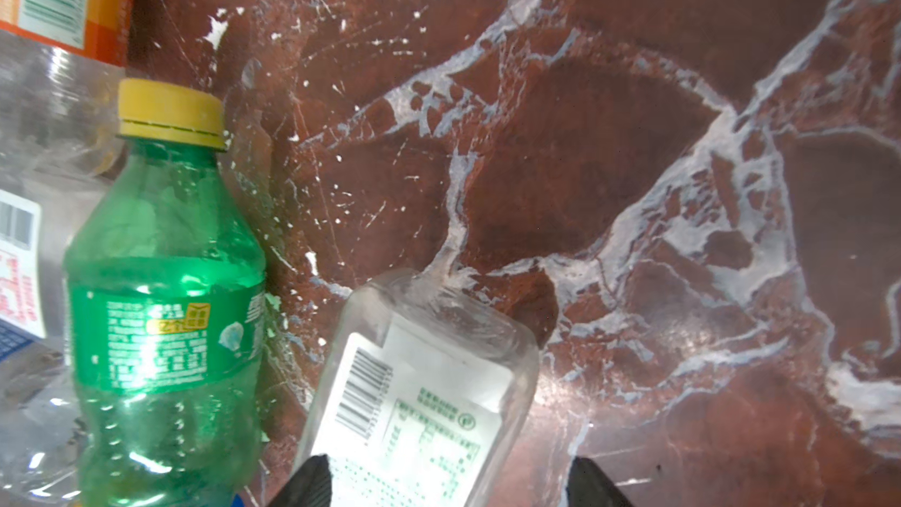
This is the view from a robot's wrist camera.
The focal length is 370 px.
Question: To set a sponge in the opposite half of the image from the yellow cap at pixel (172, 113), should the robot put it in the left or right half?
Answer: Right

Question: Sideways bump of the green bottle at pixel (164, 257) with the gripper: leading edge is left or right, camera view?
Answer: Left

